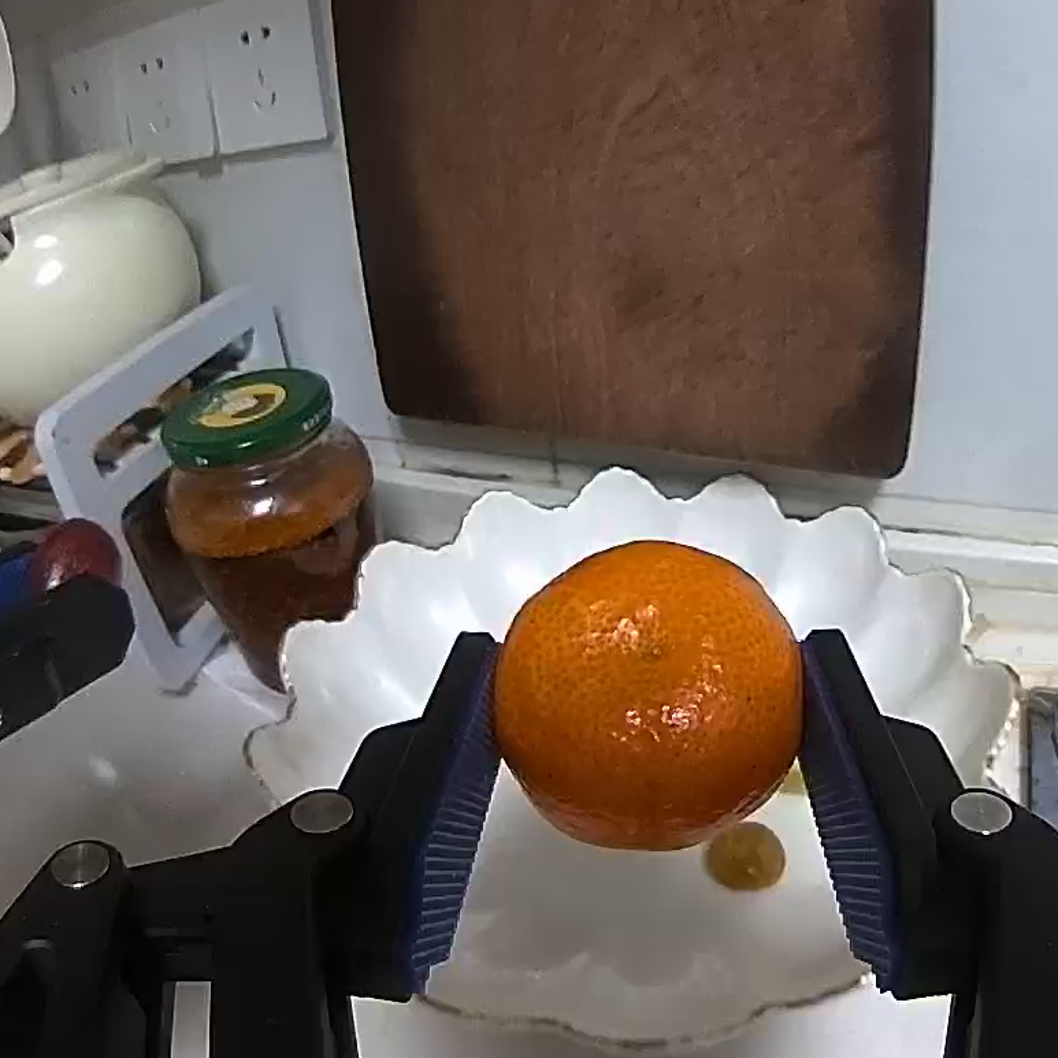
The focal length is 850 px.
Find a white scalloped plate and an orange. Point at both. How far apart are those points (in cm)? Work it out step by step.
White scalloped plate: pixel (624, 950), depth ≈ 25.6 cm
Orange: pixel (648, 683), depth ≈ 10.1 cm
Difference in the image plane ≈ 15.3 cm
Depth difference = 25.6 - 10.1 = 15.5 cm
Total distance = √(difference in the image plane² + depth difference²) = √(15.3² + 15.5²) = 21.8 cm
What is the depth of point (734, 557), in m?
0.41
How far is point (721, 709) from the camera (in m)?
0.10
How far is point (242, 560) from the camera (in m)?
0.33
